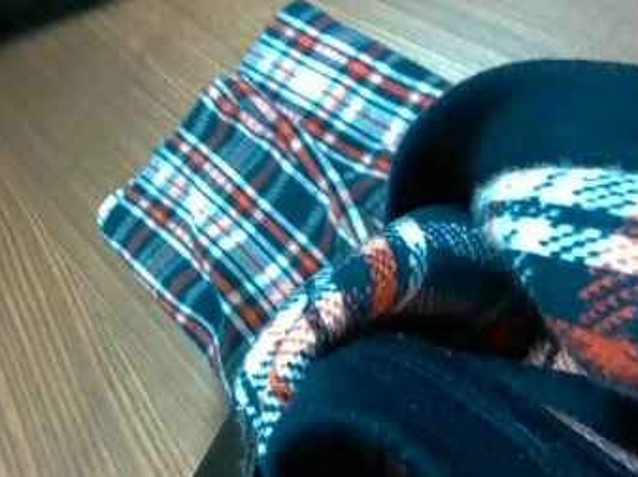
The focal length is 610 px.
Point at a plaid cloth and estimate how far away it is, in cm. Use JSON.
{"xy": [251, 200], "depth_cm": 30.6}
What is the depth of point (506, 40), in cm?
31.6
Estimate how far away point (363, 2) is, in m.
0.37
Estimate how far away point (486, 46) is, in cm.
31.9
